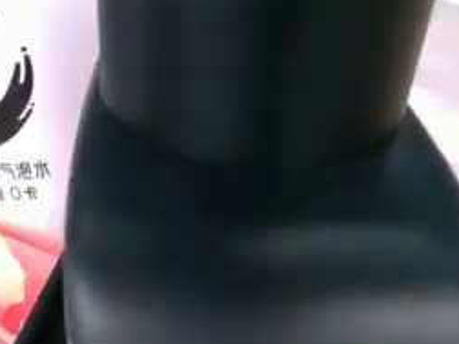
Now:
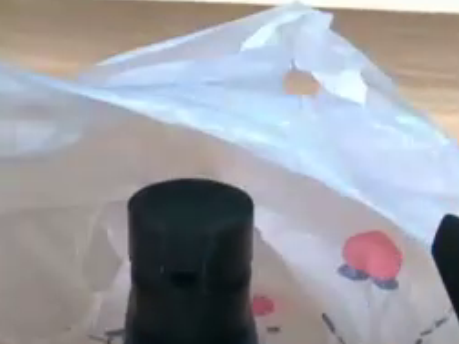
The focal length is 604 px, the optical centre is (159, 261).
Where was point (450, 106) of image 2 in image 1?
out of view
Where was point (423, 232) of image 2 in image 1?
out of view
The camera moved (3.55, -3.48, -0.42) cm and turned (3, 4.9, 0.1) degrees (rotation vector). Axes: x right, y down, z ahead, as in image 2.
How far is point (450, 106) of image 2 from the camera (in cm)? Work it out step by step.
Same point in image 1: out of view, so can't triangulate
Depth: about 37.2 cm
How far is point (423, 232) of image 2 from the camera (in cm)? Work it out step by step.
Same point in image 1: out of view, so can't triangulate
Depth: about 21.9 cm
